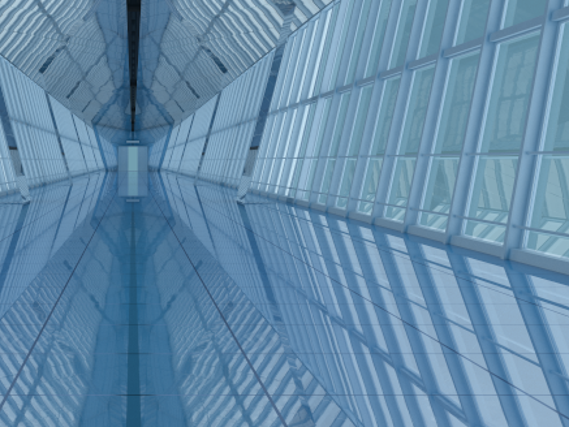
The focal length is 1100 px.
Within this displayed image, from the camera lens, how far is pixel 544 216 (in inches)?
1114

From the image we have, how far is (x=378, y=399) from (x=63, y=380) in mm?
1276

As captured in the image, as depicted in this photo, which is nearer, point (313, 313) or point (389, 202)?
point (313, 313)

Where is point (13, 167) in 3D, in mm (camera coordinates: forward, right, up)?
(24961, -5870, 847)

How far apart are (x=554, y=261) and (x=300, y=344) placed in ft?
15.4

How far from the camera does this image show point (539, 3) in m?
30.4

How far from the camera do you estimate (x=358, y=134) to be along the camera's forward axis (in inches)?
1290

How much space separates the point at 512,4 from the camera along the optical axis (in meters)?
30.1

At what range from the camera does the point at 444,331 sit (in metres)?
6.66

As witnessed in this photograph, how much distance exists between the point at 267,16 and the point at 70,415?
908 inches

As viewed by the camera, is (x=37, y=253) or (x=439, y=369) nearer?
(x=439, y=369)

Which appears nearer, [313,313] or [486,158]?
[313,313]

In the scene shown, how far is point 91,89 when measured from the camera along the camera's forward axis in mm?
49739

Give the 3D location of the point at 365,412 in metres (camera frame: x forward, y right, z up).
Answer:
(4.58, 0.27, -0.66)

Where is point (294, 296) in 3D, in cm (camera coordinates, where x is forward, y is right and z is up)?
(819, 6, -51)

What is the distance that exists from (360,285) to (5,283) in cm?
260

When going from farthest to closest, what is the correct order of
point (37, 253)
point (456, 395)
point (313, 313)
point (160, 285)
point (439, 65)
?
1. point (439, 65)
2. point (37, 253)
3. point (160, 285)
4. point (313, 313)
5. point (456, 395)

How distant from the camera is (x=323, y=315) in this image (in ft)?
23.7

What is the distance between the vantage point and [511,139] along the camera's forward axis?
92.2 ft

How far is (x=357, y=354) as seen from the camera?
19.2ft

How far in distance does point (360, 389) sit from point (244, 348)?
1.09 meters

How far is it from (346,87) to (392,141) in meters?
5.03

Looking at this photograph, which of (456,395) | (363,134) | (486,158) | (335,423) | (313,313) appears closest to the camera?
(335,423)
